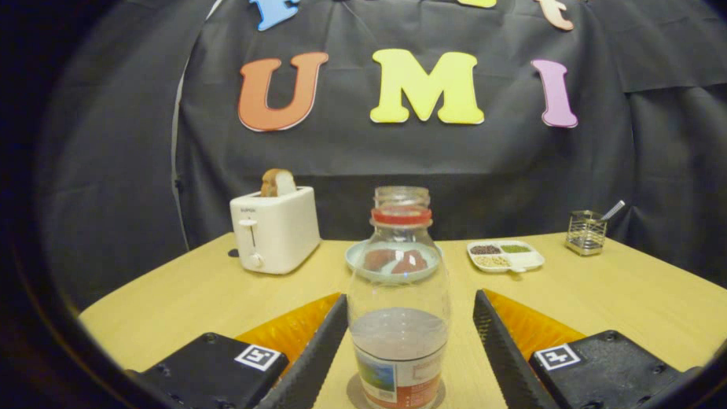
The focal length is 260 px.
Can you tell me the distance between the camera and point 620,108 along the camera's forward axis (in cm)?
57.4

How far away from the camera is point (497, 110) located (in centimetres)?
65.9

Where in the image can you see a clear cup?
(402, 197)

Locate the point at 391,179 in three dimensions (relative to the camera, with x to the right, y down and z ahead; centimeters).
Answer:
(7.5, -7.8, 70.3)

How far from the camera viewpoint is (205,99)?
72.6cm

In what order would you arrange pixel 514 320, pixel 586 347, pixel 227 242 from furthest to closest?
pixel 227 242 > pixel 514 320 > pixel 586 347

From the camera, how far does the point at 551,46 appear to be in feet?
1.97

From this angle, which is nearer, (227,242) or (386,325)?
(386,325)

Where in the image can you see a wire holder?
(585, 232)

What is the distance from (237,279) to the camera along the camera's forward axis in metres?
0.43

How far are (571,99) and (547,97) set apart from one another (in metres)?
0.12

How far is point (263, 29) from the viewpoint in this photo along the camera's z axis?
70.1 centimetres

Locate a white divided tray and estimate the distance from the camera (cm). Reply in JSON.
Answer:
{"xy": [504, 256], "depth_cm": 46.4}

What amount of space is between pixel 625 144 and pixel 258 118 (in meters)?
1.38

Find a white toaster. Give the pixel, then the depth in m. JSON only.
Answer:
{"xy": [274, 230], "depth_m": 0.443}

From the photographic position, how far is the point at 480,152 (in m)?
0.68

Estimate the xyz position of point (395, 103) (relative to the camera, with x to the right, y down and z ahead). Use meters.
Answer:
(0.084, -0.334, 0.687)

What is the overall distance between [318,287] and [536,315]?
14.61 inches

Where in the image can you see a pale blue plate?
(356,257)

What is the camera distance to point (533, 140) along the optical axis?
0.66 meters

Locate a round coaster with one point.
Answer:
(361,399)

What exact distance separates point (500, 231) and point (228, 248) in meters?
0.78

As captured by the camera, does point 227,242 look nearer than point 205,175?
Yes
